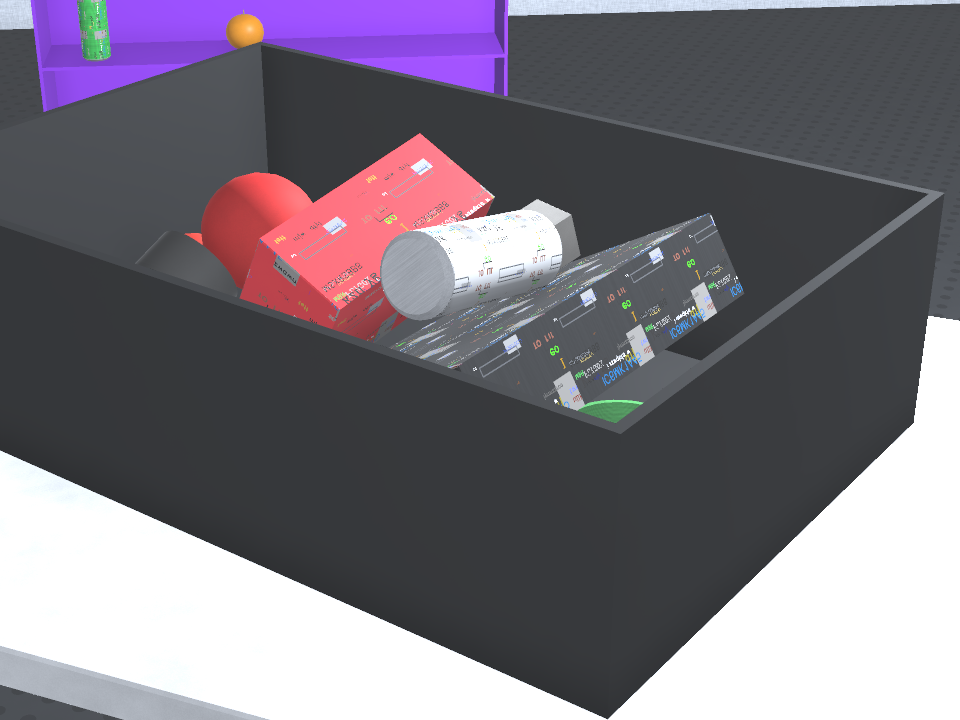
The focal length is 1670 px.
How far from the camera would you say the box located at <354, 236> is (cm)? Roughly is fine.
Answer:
104
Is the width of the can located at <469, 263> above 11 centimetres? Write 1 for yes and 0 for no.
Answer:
0
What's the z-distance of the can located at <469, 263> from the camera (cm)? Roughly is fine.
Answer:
98
